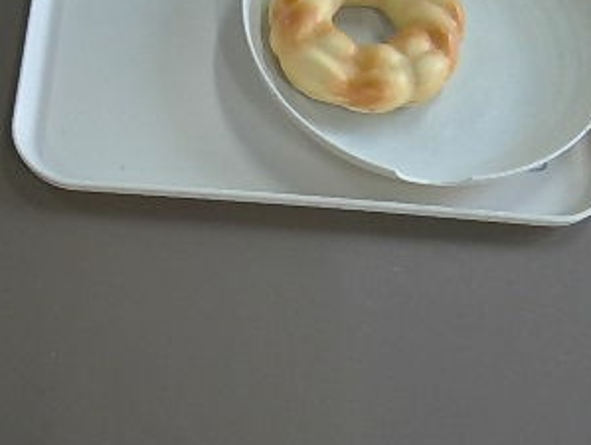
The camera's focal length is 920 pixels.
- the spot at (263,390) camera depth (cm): 41.9
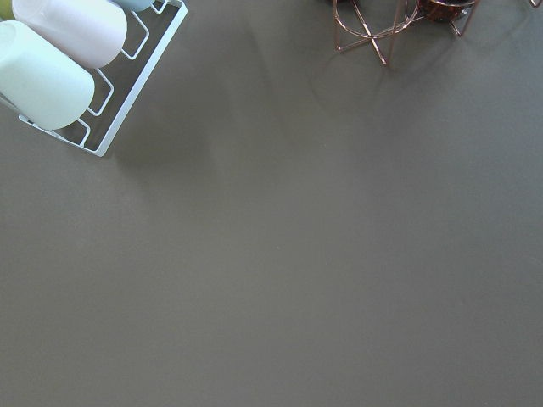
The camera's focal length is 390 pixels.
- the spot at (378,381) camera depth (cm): 36.5
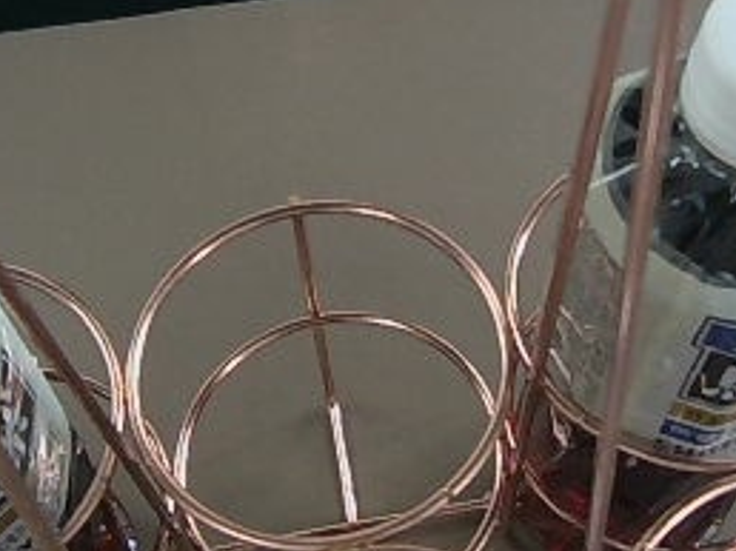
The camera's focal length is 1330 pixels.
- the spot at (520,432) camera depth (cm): 32.9
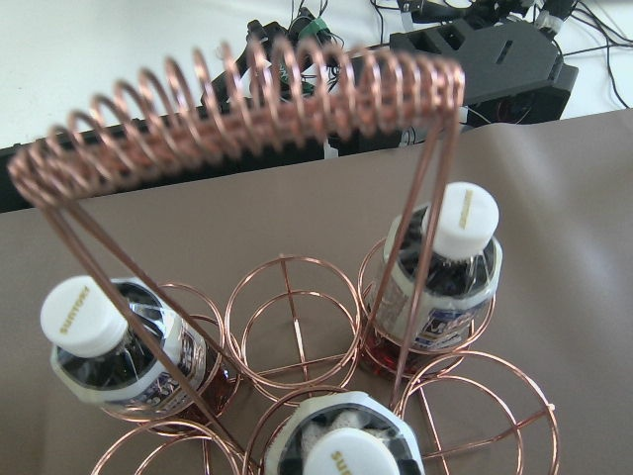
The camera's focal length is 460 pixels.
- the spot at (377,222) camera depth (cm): 45.4
